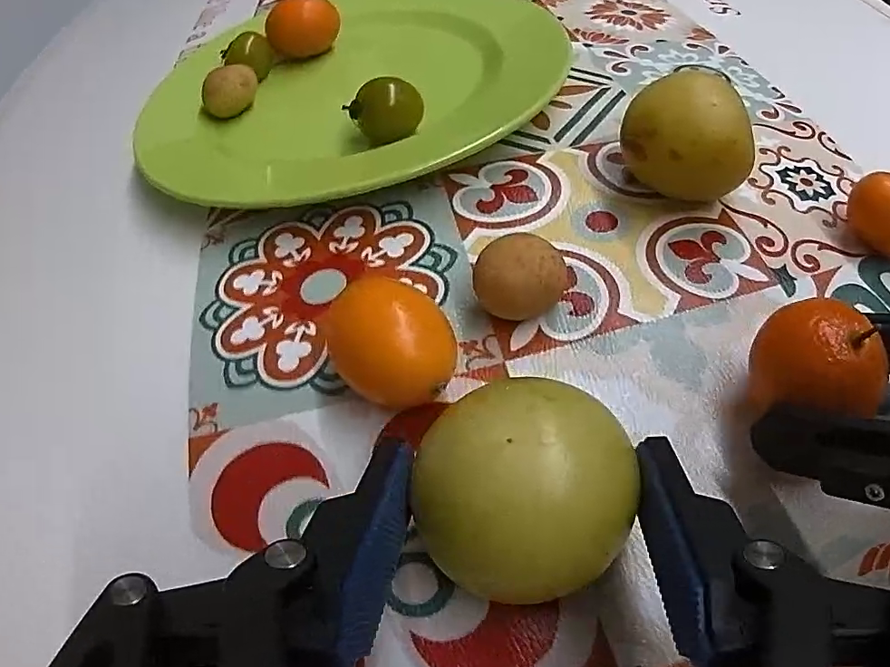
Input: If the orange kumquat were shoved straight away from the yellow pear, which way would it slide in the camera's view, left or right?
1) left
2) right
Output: 1
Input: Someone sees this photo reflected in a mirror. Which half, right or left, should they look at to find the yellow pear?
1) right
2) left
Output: 2
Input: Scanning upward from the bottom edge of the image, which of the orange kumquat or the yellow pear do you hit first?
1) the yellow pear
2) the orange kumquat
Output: 2
